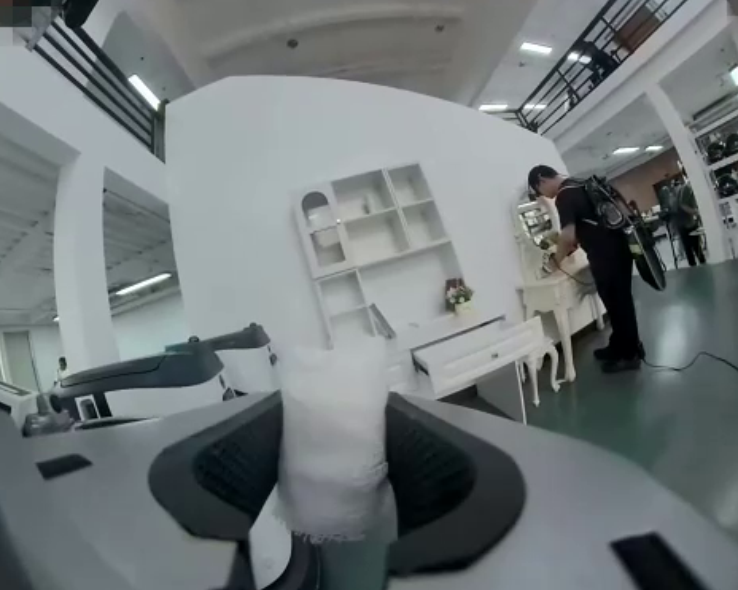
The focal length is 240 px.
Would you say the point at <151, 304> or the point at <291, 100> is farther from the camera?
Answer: The point at <151, 304>.
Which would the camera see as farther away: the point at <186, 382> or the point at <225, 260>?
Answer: The point at <225, 260>.
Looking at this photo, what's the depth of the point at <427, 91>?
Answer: About 4.21 m.
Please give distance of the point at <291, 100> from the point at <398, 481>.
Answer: About 2.61 m.
